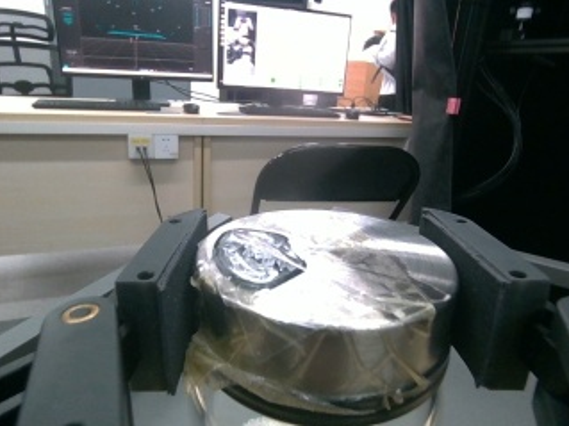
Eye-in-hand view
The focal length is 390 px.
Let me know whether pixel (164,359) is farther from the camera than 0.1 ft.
yep
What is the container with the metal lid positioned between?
Your two gripper fingers
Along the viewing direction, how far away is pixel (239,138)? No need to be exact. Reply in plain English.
The camera is 5 ft from pixel (239,138).
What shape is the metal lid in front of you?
The metal lid is round, like a short cylinder.
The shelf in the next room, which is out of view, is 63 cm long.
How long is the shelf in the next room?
63 cm
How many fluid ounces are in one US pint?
16 fluid ounces
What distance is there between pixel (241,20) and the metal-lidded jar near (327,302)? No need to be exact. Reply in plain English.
Estimated: 6 ft.
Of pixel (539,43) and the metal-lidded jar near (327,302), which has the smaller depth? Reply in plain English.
It looks like the metal-lidded jar near (327,302) is nearer.
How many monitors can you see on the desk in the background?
Two
